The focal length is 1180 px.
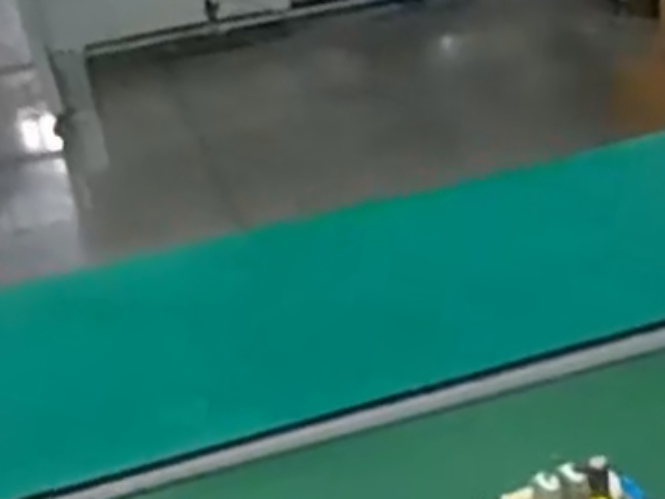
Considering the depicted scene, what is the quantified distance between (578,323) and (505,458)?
32.7cm

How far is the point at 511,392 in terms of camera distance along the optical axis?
773 mm

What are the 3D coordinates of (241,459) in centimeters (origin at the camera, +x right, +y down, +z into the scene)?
(-5.8, 13.4, 75.1)

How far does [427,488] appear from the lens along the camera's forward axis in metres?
0.694

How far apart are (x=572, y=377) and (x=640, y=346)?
0.181 feet

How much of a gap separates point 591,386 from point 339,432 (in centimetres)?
16.8

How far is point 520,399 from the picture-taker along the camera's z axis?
0.760 m

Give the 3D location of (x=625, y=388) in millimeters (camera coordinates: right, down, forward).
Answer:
(192, 91, 754)

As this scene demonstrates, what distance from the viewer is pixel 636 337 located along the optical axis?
79.3 centimetres

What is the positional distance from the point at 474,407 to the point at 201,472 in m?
0.179

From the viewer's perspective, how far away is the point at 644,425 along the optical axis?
0.720 metres

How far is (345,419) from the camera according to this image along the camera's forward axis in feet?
2.526

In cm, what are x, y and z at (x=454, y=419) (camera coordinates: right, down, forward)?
(7.9, 11.0, 75.3)

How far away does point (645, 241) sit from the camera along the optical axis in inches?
41.37

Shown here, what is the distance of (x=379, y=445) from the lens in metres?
0.738

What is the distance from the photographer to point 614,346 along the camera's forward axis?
79.1 cm
